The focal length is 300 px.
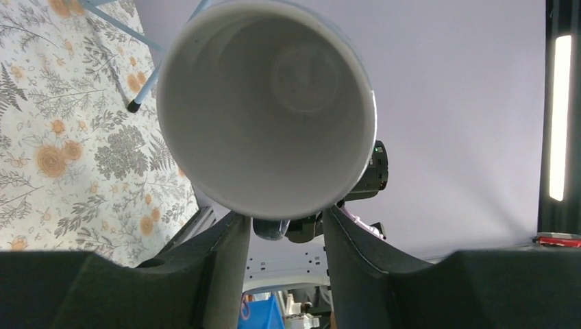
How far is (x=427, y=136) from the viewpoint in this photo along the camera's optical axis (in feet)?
2.643

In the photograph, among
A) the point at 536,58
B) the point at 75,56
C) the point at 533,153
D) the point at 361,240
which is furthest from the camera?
the point at 533,153

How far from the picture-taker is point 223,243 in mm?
88

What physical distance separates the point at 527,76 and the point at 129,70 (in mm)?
964

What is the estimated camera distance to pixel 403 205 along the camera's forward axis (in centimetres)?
86.8

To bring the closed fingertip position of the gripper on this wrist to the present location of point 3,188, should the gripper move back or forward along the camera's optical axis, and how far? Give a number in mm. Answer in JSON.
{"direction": "forward", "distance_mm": 193}

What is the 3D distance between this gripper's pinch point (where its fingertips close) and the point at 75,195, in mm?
430

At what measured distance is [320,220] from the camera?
36.5cm

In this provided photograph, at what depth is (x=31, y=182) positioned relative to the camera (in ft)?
1.233

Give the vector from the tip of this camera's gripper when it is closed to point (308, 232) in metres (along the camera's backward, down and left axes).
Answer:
(-0.200, 0.058, -0.022)

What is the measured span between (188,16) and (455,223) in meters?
0.944

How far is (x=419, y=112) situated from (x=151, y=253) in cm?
72.9

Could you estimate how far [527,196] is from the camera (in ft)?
2.769

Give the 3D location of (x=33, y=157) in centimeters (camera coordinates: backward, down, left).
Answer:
(-38.5, -1.4, 34.1)

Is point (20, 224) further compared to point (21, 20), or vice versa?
point (21, 20)

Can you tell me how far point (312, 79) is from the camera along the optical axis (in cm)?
14.0

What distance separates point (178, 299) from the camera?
0.167 ft

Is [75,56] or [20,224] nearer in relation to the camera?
[20,224]

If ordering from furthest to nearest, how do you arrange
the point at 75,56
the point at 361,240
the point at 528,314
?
the point at 75,56
the point at 361,240
the point at 528,314

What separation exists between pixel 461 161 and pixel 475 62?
264 mm

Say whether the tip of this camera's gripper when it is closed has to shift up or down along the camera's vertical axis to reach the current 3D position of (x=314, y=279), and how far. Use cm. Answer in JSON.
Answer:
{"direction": "down", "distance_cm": 18.5}

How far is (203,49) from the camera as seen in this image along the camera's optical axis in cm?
9.2

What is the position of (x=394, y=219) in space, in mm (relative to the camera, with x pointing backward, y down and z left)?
(-882, 156, -309)

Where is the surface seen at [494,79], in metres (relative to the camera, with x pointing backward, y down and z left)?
(-0.757, -0.230, -0.526)

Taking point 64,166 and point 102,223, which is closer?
point 64,166

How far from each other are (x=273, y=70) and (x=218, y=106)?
0.127 ft

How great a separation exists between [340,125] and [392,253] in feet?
0.187
